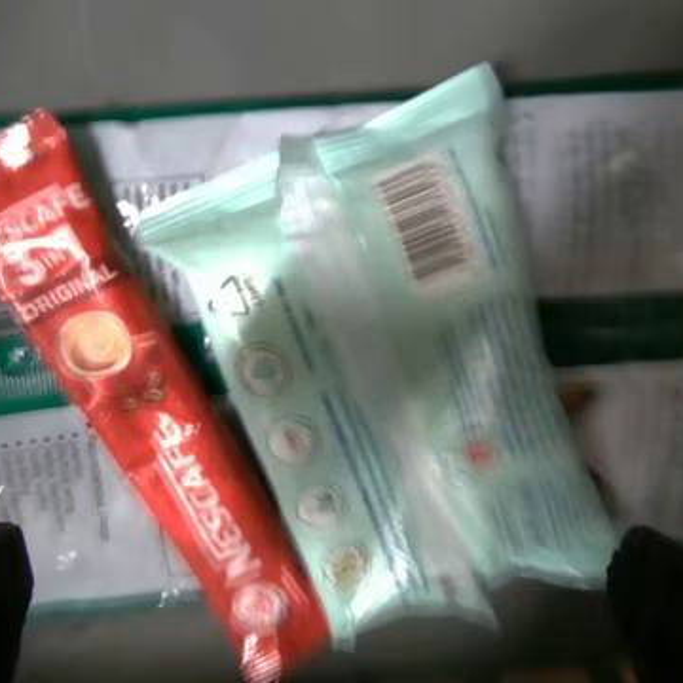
Would a move to the left bring the gripper in line with the teal packet at (355,387)?
Options: Yes | No
No
Tool tip moves 2 inches along its heading. Still short of the red packet at (10,198) afterwards?
Options: No | Yes
Yes
Up or down in my own frame, to aim at the red packet at (10,198)?
Options: down | up
up
